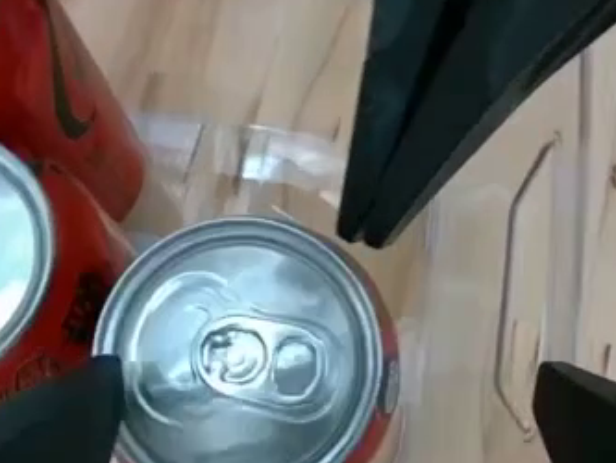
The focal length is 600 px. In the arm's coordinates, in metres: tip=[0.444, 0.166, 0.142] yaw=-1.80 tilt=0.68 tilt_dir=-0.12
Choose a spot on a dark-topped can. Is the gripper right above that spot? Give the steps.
Dark-topped can: at (245, 328)
Going straight down, the gripper lands at: (332, 389)
Gap right in the image ≈ -0.016 m
Gap up in the image ≈ 0.011 m
Image right, in the arm's axes = (cos(yaw), sin(yaw)) = (cos(-1.80), sin(-1.80)) = (-0.227, -0.974)
Image up, in the arm's axes = (-sin(yaw), cos(yaw)) = (0.974, -0.227)
Move = gap right · image right + gap up · image up = -0.016 · (-0.227, -0.974) + 0.011 · (0.974, -0.227) = (0.014, 0.013) m
Goal = tip + move = (0.444, 0.166) + (0.014, 0.013) = (0.458, 0.179) m
Distance to move = √(0.014² + 0.013²) = 0.019 m
Lined up (within 0.02 m)? 0.019 < 0.02, so yes
